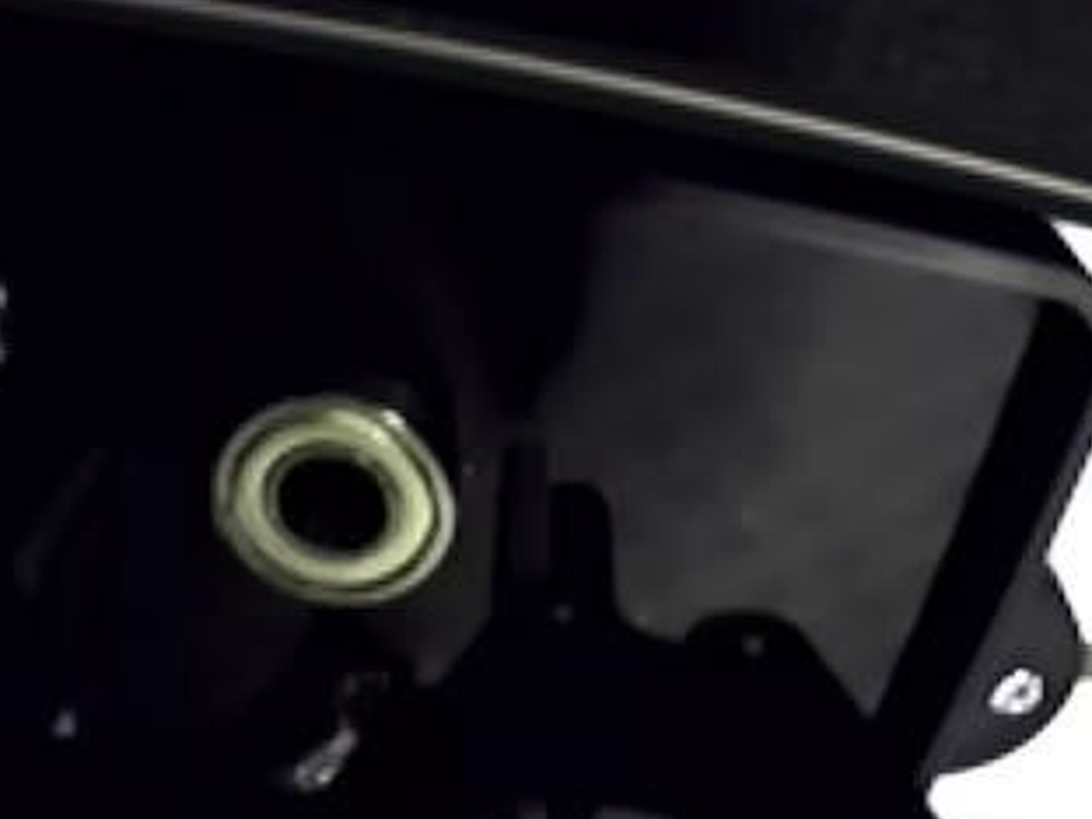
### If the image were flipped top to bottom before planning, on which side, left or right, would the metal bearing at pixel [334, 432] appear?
Left.

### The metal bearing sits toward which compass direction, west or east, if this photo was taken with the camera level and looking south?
East.

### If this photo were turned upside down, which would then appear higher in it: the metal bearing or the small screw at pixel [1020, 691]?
The small screw.

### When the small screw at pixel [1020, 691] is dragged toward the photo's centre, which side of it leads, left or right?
Left.

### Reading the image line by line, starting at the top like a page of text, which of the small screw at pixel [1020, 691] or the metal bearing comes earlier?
The metal bearing.

